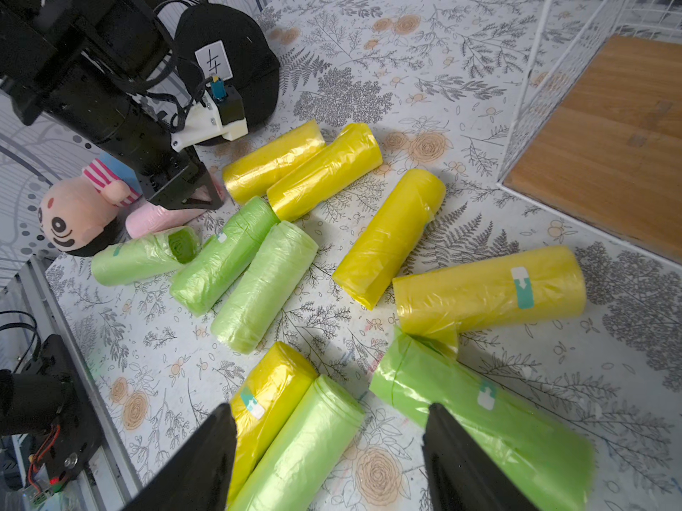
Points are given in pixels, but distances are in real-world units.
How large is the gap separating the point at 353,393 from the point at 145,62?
0.344m

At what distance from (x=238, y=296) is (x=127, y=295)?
24.0cm

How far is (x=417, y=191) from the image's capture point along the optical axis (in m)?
0.271

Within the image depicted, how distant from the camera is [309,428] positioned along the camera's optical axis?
0.226 meters

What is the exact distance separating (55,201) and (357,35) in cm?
50.8

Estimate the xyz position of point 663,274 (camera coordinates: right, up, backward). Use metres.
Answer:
(0.249, -0.014, -0.232)

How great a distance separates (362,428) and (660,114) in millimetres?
367

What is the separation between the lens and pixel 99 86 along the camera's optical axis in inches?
9.46

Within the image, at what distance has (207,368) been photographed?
323 millimetres

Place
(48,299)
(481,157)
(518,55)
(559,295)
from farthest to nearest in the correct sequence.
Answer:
(48,299), (518,55), (481,157), (559,295)

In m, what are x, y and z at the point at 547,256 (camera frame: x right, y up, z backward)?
(0.153, 0.000, -0.219)

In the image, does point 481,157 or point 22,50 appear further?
point 481,157

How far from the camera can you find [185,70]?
0.468 metres

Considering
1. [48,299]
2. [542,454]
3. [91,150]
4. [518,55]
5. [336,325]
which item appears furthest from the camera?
[91,150]

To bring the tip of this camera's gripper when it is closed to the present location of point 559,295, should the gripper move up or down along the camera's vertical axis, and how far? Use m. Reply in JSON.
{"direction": "up", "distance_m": 0.024}

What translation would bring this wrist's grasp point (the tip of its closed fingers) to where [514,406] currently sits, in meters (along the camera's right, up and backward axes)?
(0.119, -0.043, -0.102)

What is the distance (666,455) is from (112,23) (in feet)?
1.662

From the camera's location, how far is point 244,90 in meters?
0.457

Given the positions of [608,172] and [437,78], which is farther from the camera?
[437,78]

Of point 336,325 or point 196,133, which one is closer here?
point 336,325

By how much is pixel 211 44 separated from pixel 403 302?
0.472 meters

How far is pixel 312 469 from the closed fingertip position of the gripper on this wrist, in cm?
16.3

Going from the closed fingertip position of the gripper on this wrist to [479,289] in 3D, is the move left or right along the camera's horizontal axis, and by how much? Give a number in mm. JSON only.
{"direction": "right", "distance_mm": 108}

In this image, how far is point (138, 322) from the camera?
381 mm

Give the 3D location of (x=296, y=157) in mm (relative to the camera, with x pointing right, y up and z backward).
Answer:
(-55, 112, -349)

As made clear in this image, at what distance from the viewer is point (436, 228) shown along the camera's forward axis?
0.302 meters

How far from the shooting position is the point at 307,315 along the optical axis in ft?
1.018
